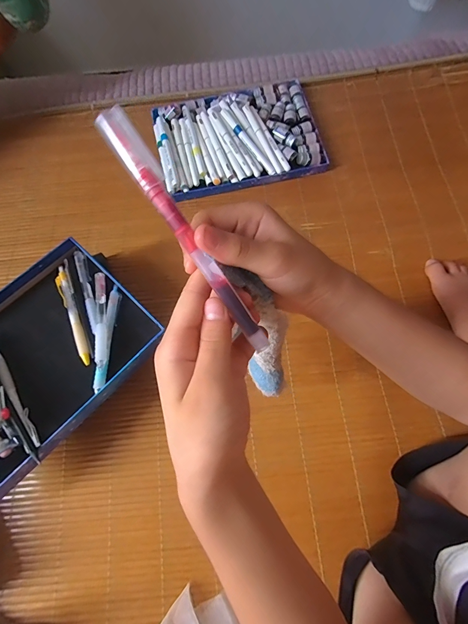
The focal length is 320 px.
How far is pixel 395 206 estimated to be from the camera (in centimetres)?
51.4

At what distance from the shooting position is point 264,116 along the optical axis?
56.1cm

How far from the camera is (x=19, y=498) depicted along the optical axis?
0.392 meters

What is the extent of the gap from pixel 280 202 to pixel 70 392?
42.4 centimetres

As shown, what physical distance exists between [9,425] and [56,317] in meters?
0.134

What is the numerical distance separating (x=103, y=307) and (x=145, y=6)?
144.0 centimetres

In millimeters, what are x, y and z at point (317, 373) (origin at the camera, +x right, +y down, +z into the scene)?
(113, 84, 428)

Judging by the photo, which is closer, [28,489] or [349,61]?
[28,489]

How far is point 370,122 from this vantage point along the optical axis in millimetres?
577

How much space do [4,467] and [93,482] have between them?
10.0 cm

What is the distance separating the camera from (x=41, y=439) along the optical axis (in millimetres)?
355

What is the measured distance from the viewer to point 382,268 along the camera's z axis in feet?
1.579

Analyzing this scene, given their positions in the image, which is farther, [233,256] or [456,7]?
[456,7]

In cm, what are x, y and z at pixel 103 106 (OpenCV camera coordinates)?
(-25.4, -39.8, 61.4)

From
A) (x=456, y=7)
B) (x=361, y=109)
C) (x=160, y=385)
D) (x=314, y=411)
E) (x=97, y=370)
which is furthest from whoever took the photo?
(x=456, y=7)

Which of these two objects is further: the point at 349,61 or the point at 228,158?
the point at 349,61

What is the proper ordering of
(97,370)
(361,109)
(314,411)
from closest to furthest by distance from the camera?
(97,370) → (314,411) → (361,109)

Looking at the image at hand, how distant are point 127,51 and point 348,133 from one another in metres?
1.235

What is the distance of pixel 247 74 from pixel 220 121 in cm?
18.1

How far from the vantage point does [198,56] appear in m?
1.387

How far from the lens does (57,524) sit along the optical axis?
382 mm

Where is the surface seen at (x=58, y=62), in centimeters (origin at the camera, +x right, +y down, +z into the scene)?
(-68.0, -96.9, 123.0)

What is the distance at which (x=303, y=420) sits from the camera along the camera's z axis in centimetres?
40.7
